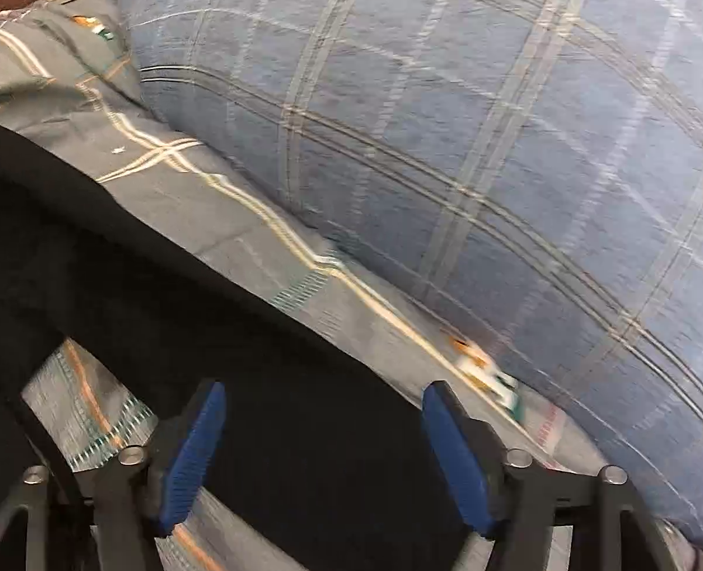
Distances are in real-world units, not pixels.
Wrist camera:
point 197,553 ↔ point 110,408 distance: 94 millimetres.
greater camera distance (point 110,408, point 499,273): Point 499,273.
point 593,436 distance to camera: 251 millimetres.
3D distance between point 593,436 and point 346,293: 261 millimetres.
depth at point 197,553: 129 millimetres.
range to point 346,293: 264 millimetres.
